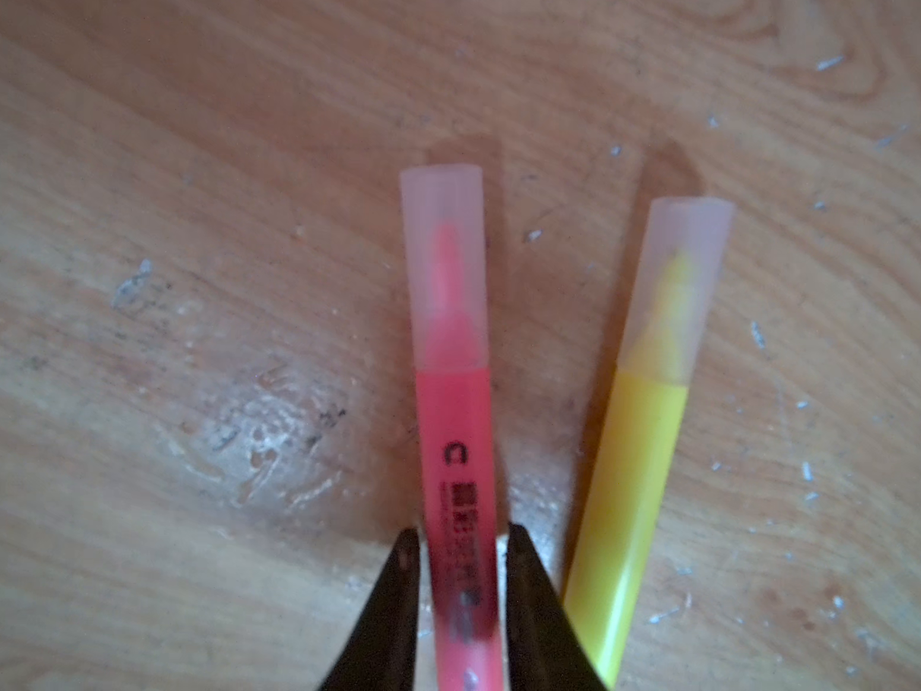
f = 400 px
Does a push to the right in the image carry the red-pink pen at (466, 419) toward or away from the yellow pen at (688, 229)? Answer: Toward.
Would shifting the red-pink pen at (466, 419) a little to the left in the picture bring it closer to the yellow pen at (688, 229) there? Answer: No.
